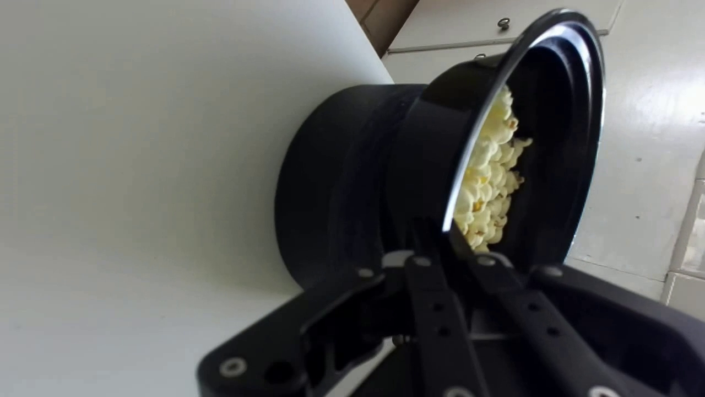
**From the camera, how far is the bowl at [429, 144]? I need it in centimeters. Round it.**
17 centimeters

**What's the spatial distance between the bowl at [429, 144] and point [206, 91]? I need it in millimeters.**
107 millimeters

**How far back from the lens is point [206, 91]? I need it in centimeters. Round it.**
19 centimeters

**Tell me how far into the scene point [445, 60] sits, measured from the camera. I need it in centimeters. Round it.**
103 centimeters

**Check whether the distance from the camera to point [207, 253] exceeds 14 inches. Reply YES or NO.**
NO

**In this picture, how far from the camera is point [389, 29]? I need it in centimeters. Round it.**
123 centimeters

